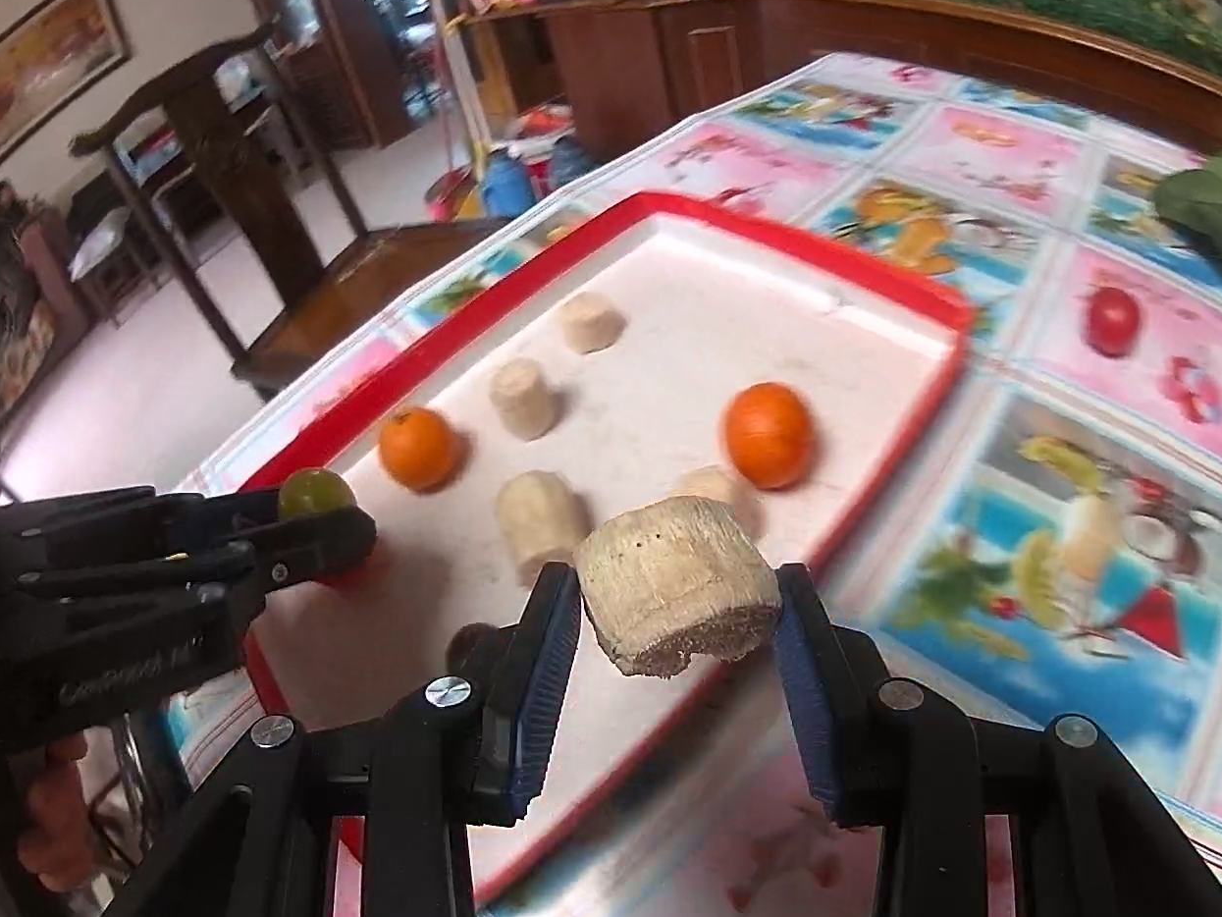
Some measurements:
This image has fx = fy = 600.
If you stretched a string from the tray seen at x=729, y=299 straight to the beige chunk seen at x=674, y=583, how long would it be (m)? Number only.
0.207

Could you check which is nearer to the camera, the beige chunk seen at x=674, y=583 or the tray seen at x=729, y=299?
beige chunk

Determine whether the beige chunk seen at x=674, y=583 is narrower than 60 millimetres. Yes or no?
Yes

